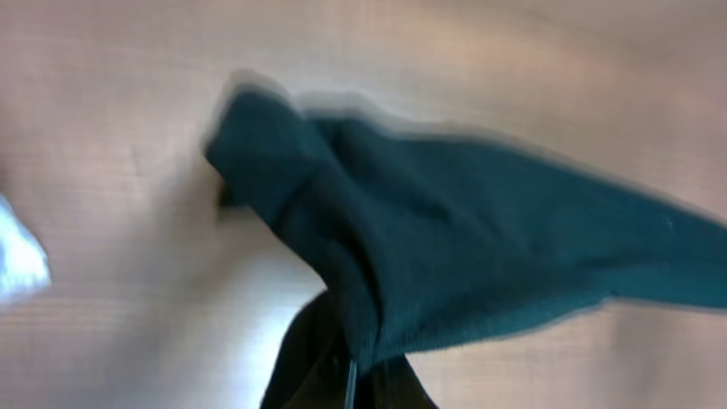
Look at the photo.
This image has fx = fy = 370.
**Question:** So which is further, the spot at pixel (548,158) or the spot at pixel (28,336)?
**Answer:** The spot at pixel (548,158) sits farther back.

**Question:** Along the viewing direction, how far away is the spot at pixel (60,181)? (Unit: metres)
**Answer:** The camera is 0.314 meters from the spot at pixel (60,181).

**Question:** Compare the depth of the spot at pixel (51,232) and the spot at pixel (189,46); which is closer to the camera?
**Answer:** It looks like the spot at pixel (51,232) is nearer.

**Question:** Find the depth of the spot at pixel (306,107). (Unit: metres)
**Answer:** It's roughly 0.394 meters from the lens.

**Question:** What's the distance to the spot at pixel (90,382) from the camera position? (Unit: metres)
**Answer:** It's 0.305 meters away.

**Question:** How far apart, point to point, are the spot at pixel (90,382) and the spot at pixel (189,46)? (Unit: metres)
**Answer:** Around 0.316 meters, point to point.

